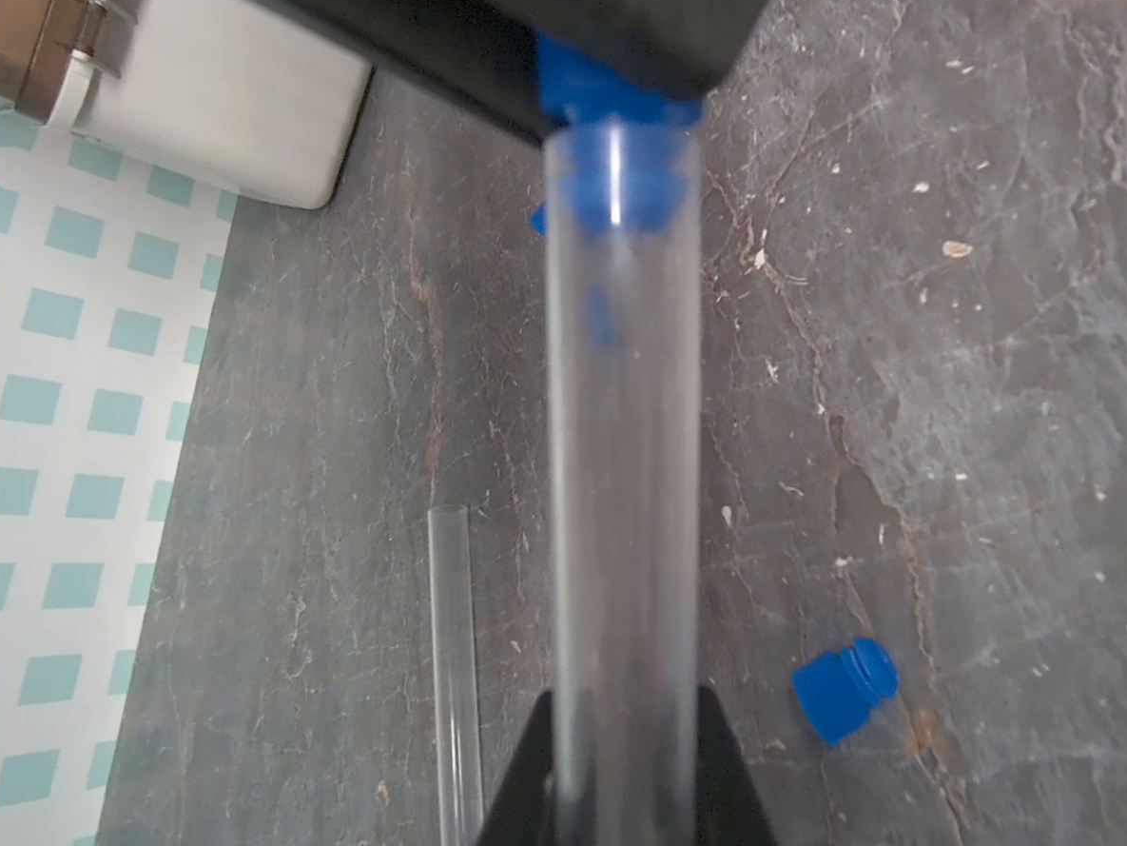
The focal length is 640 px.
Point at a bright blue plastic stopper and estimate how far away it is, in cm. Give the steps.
Pixel: (845, 680)
Endpoints: (806, 715), (890, 658)
Size in pixels = √((890 − 806)² + (715 − 658)²) = 102 px
Actual size ≈ 2.2 cm
Distance from the camera = focal length × actual size ÷ size in pixels = 640 × 2.2 ÷ 102 = 13.8 cm
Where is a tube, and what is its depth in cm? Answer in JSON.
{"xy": [453, 605], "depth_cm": 24.7}
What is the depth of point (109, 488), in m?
0.49
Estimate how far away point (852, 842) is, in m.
0.14
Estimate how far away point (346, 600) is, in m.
0.30
